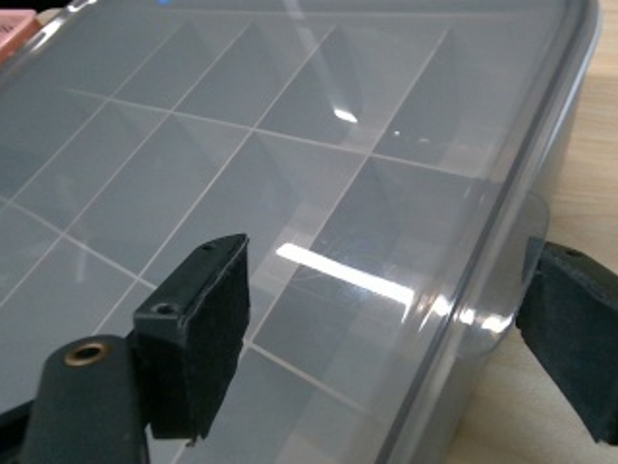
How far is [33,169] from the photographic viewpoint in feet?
0.764

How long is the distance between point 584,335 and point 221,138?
170mm

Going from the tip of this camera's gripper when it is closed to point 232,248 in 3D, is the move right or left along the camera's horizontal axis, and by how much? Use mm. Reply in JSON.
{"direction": "left", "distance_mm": 34}

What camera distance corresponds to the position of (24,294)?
0.194 meters

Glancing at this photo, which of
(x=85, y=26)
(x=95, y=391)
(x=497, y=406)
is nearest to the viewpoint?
(x=95, y=391)

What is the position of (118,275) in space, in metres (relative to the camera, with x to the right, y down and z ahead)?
(-0.080, 0.018, 0.183)

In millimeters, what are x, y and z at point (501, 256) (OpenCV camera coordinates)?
(47, 6, 98)

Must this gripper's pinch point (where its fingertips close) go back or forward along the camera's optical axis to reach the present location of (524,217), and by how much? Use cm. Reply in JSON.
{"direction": "back", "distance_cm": 2.5}

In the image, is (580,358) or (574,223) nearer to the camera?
(580,358)

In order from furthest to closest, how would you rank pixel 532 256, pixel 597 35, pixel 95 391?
pixel 597 35 > pixel 532 256 > pixel 95 391

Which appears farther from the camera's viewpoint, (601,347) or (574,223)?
(574,223)

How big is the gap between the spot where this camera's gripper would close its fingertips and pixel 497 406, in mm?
88

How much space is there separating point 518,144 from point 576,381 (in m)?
0.052

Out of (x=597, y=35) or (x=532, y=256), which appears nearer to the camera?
(x=532, y=256)

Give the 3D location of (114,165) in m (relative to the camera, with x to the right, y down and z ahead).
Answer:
(-0.097, -0.033, 0.218)

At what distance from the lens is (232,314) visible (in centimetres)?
9.0

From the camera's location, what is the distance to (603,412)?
0.069 metres

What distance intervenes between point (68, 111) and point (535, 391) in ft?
0.895

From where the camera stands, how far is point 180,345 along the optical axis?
0.068 meters

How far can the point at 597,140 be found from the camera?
19.3 centimetres

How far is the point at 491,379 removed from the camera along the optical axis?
156 mm

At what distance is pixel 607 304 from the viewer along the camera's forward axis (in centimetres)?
6.8

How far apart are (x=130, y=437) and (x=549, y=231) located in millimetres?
182

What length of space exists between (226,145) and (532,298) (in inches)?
5.88

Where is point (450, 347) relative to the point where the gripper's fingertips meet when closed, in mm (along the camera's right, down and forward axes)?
(13, 18, -22)

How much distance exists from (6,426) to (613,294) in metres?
0.098

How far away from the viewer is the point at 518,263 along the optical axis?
85 mm
